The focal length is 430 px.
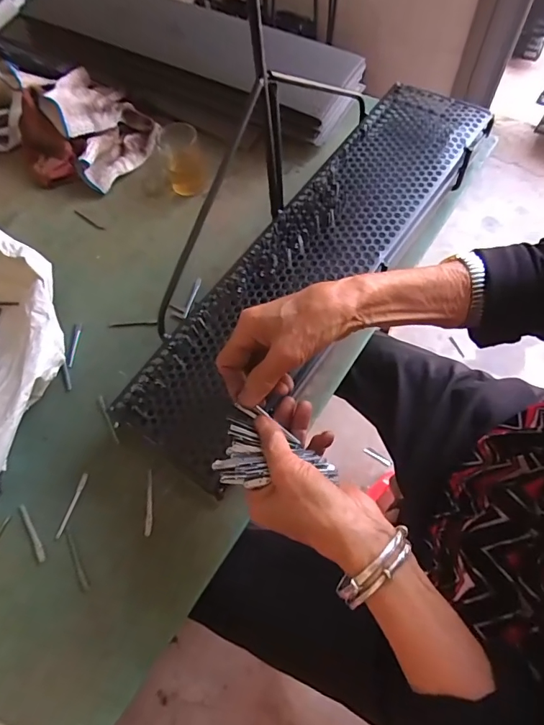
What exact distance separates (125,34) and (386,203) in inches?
25.87

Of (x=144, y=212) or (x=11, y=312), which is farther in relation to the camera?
(x=144, y=212)

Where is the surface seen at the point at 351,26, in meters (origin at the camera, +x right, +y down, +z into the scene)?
(0.237, -1.003, 1.296)

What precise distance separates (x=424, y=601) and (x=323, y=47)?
2.423 ft

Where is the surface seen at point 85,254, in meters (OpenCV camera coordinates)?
(-0.265, -0.154, 0.620)

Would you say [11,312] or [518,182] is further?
[518,182]

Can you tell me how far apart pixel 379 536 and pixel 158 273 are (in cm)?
44.8

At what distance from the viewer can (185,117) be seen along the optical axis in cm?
74.0

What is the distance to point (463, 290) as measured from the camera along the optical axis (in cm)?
36.6

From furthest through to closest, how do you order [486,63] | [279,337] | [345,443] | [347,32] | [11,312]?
[347,32] > [486,63] > [345,443] > [11,312] > [279,337]

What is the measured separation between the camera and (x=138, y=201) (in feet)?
2.153

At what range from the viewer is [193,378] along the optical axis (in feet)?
1.456

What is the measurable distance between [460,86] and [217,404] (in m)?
1.300

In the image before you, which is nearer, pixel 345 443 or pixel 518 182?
pixel 345 443

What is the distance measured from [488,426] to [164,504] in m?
0.361

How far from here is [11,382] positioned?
0.474m

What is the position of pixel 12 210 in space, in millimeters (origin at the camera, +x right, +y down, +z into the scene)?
(-402, -236, 673)

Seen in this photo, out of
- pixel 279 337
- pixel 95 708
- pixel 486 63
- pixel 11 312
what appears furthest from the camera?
pixel 486 63

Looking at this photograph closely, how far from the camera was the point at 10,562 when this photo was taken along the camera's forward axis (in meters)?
0.439

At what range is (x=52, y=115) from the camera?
664 millimetres

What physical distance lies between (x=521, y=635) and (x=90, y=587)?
1.255 feet

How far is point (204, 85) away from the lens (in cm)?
68.8

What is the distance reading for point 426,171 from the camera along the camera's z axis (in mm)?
531
